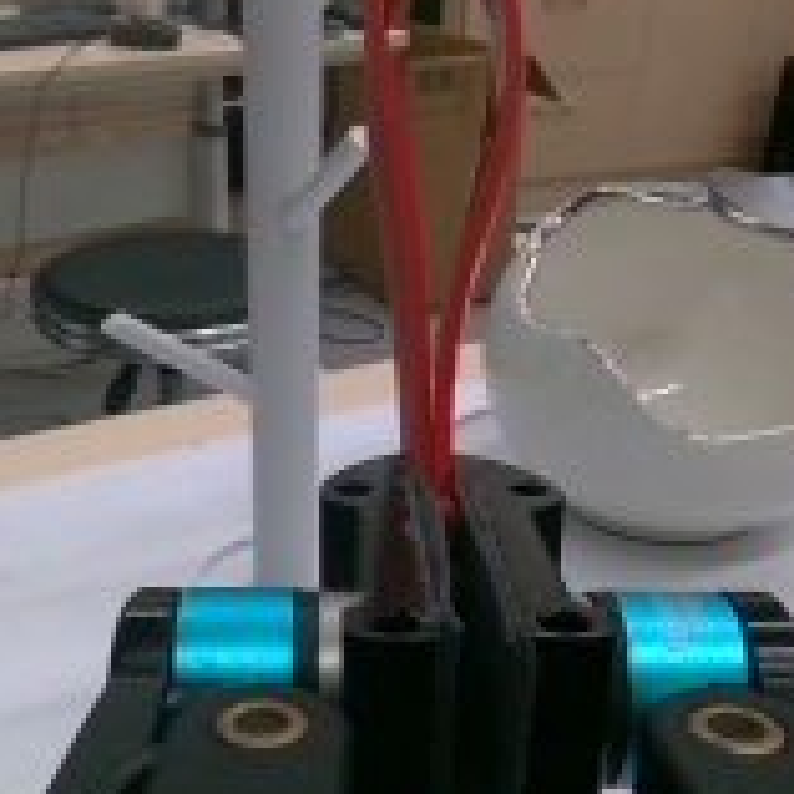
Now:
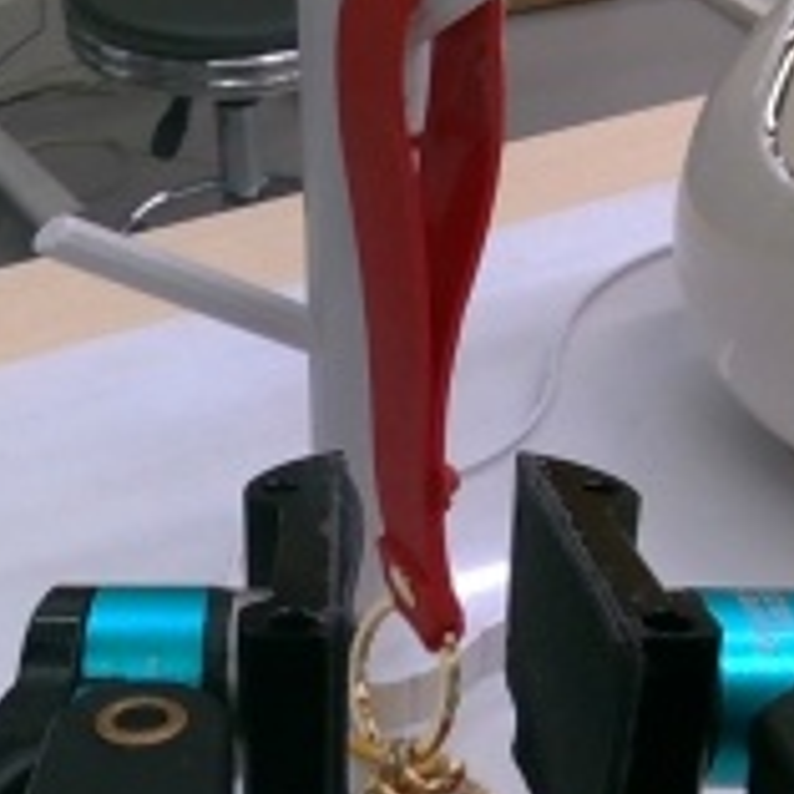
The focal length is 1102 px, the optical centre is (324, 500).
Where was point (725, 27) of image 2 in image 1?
hidden
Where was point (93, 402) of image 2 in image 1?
[94, 502]
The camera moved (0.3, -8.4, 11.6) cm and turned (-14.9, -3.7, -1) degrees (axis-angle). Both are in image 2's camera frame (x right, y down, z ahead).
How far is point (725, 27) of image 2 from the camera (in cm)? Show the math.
Match in image 1: hidden, so can't triangulate
Depth by eye ≈ 204.0 cm
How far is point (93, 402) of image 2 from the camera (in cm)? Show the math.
Match in image 1: (94, 502)
Lens distortion: small
With the camera's turn undone = (94, 502) rotated by (14.9, 3.7, 1) degrees = (164, 207)
Disparity in y = 207 - 402 = -195 px
Pixels from centre = 207 - 500 = -293 px
Depth = (focal length · move down - pixels from centre · move ahead) / disparity = (1102 · (-8.4) - (-293) · 11.6) / (-195) = (-9256.8 - (-3398.8)) / (-195) = -5858 / (-195) = 30.0 cm
